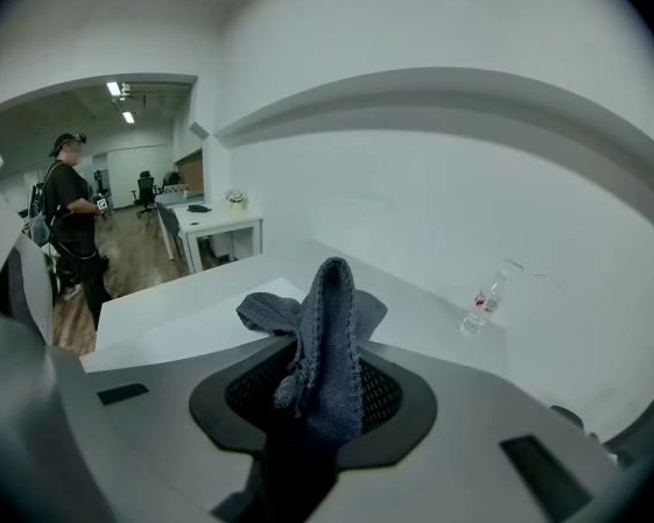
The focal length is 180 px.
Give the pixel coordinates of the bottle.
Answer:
(483, 299)

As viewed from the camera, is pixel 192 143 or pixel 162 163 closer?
pixel 192 143

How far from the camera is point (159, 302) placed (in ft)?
1.338

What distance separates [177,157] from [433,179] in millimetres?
5753

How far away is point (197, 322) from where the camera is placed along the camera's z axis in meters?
0.133

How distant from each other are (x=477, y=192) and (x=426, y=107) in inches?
13.45

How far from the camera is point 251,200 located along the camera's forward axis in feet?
4.459

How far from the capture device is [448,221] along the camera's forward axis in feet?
1.776

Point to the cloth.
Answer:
(328, 334)

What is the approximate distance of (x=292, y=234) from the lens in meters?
1.119

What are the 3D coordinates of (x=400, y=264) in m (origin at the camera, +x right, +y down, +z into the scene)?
(0.306, 0.017, 0.708)

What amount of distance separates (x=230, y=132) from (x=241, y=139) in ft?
0.635

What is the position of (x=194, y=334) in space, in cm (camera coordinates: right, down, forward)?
(-11.1, 6.4, 12.1)

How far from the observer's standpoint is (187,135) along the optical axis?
8.236 ft

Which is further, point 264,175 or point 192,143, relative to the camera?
point 192,143

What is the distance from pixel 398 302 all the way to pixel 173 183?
6.014 metres

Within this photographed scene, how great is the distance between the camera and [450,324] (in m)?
0.507

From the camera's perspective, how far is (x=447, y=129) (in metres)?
0.435

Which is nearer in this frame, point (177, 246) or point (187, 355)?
point (187, 355)
